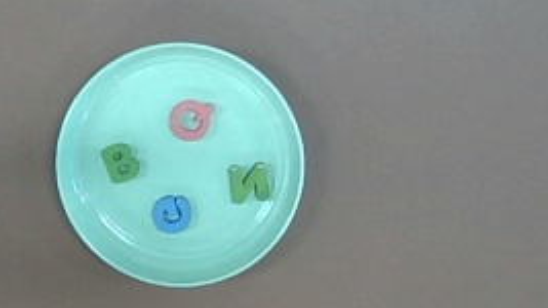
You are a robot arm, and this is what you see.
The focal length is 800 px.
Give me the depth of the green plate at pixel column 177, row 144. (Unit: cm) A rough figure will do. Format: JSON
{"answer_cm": 65}
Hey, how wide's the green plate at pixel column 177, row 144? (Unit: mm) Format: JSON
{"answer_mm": 198}
